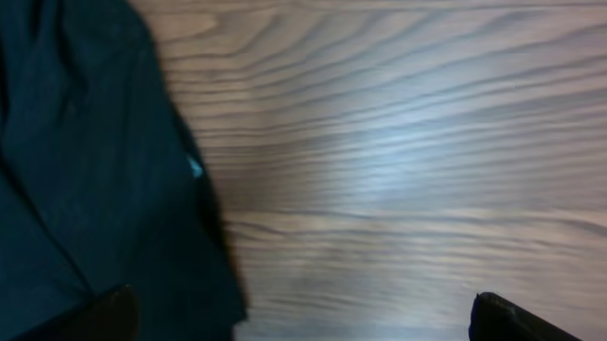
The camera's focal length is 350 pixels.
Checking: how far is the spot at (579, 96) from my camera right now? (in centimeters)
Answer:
roughly 20.7 cm
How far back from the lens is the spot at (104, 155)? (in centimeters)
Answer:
roughly 20.6 cm
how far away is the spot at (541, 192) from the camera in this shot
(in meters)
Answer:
roughly 0.209 m
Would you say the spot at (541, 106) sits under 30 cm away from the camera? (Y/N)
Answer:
Y
